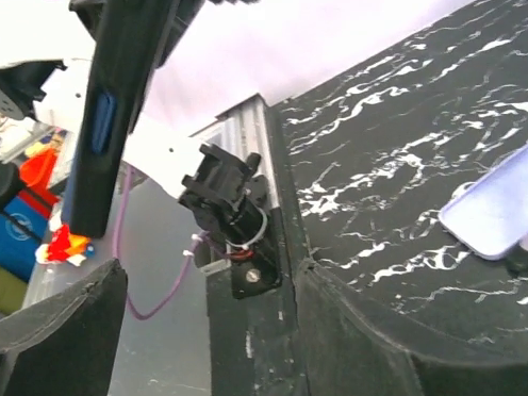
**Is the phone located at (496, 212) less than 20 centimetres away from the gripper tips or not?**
No

